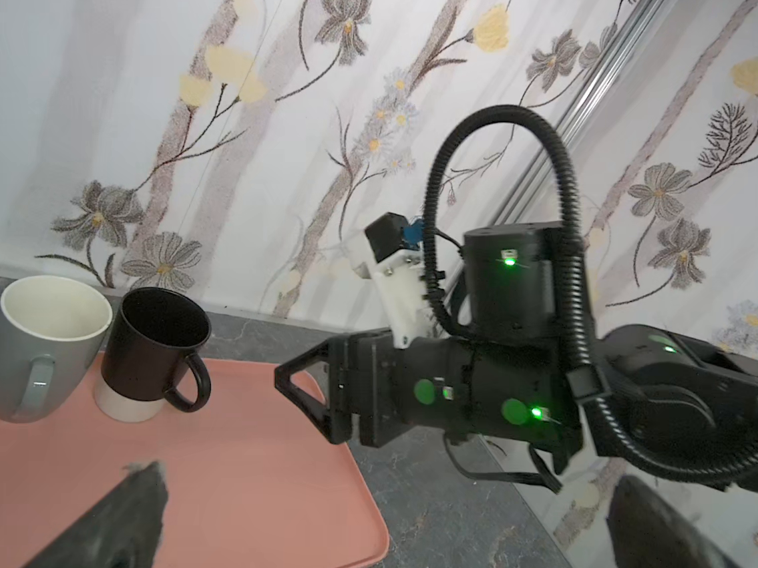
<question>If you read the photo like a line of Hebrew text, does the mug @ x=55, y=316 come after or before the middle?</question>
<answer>After.</answer>
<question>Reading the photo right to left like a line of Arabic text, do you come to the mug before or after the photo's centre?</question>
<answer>After.</answer>
